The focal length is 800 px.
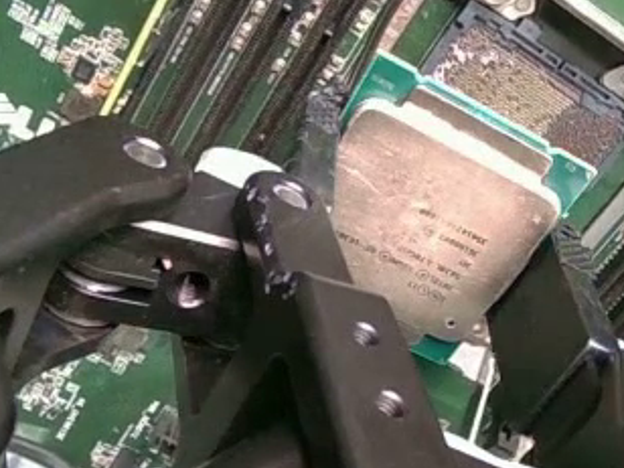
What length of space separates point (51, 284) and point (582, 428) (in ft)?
0.246

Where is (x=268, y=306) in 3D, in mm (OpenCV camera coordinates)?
(-5, 9, 96)

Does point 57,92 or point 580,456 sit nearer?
point 580,456

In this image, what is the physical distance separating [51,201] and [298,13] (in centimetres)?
9.6

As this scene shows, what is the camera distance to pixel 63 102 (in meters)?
0.185

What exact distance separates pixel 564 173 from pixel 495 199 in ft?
0.065

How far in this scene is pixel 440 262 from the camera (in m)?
0.146

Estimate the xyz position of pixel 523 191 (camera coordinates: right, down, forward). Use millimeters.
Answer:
(37, -7, 139)

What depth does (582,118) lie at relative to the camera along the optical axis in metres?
0.178

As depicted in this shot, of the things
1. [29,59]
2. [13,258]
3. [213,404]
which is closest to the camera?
[13,258]

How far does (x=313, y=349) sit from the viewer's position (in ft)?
0.270

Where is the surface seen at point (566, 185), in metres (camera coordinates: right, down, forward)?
(0.049, -0.009, 0.151)

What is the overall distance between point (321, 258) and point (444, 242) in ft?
0.155

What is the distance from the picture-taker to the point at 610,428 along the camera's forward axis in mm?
104

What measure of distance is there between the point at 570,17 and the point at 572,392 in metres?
0.089

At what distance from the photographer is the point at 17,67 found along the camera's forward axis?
18.4cm

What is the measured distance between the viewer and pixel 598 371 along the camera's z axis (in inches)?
4.64

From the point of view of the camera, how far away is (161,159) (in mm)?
110

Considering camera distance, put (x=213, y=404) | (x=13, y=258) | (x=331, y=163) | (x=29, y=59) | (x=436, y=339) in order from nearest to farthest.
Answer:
(x=13, y=258)
(x=213, y=404)
(x=331, y=163)
(x=436, y=339)
(x=29, y=59)

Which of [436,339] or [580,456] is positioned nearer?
[580,456]

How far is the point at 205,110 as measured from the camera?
7.20 inches

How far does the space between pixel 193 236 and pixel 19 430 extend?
154 mm

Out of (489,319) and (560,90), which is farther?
(560,90)
